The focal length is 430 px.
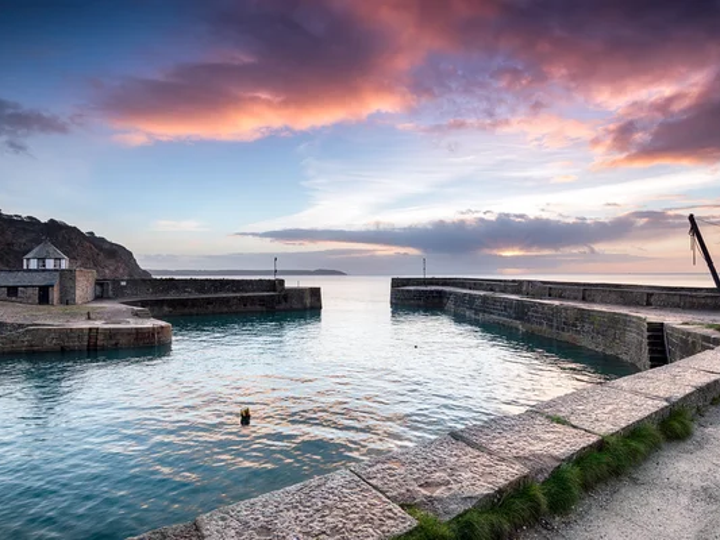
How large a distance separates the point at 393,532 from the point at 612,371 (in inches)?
653

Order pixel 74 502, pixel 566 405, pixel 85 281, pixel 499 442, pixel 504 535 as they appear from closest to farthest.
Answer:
pixel 504 535 → pixel 499 442 → pixel 566 405 → pixel 74 502 → pixel 85 281

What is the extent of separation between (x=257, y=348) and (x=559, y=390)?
14.6 metres

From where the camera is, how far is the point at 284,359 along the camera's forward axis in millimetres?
19345

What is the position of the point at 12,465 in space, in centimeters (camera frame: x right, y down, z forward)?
(-671, 379, 843)

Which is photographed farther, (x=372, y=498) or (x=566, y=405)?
(x=566, y=405)

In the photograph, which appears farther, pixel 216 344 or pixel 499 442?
pixel 216 344

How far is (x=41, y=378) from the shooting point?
15462 mm

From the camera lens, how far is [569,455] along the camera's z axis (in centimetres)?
370

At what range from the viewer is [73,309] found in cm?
2877

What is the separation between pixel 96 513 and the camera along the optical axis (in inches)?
262

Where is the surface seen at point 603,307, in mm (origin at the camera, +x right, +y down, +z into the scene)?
(13585, 2098, 23324)

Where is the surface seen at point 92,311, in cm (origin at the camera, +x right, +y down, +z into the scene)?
(-1739, 271, 2824)

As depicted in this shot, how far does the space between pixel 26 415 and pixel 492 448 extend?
1283 cm

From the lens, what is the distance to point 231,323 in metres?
34.0

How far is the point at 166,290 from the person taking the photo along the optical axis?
42606 millimetres

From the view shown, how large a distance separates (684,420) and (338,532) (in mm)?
4538

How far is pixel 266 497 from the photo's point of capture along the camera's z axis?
3.13m

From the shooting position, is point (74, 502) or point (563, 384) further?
point (563, 384)

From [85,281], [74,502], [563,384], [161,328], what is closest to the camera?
[74,502]

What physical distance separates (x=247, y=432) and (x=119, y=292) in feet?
120

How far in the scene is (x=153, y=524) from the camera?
6260 millimetres

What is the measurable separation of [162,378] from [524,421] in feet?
46.5
